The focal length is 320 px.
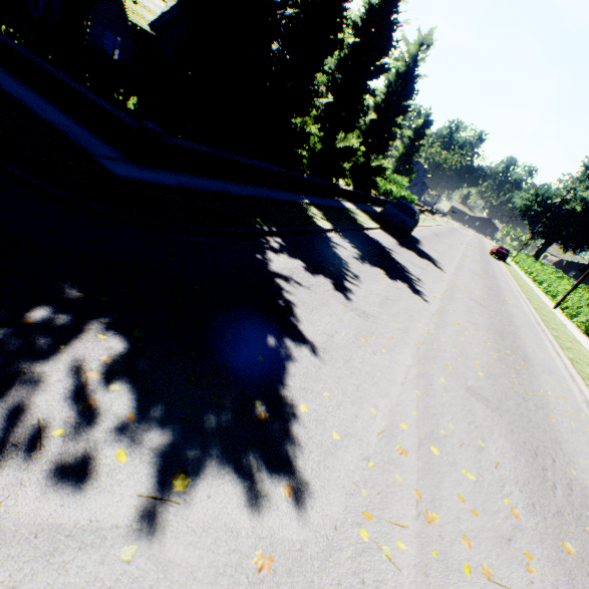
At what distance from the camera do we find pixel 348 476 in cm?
303

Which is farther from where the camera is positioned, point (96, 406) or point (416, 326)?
point (416, 326)

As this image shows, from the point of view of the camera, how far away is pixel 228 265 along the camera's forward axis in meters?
5.62

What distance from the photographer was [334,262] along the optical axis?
8.60 m

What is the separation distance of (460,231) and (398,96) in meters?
48.4

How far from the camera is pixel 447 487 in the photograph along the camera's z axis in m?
3.45

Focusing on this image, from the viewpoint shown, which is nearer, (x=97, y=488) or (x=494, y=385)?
(x=97, y=488)

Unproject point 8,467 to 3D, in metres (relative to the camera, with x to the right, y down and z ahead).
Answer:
(-1.75, 1.06, 2.03)

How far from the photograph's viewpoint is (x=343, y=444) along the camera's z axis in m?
3.34

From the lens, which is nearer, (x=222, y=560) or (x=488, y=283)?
(x=222, y=560)

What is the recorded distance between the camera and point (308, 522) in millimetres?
2510

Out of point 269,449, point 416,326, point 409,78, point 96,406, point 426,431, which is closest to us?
point 96,406

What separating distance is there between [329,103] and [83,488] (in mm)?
18207

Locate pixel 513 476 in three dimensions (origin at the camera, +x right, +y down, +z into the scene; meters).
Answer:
(2.88, 2.39, 4.14)

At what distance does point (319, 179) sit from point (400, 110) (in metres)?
9.65

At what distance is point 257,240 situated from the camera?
7.43 meters

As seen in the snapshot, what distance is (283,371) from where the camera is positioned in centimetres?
389

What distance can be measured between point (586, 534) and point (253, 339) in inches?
185

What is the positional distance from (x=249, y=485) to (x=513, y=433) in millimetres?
4690

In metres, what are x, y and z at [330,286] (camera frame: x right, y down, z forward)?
(0.80, -0.18, 6.99)

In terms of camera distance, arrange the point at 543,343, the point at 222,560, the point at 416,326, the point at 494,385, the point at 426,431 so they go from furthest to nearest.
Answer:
the point at 543,343
the point at 416,326
the point at 494,385
the point at 426,431
the point at 222,560

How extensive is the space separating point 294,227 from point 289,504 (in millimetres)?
7696

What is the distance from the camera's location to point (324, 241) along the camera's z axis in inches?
394
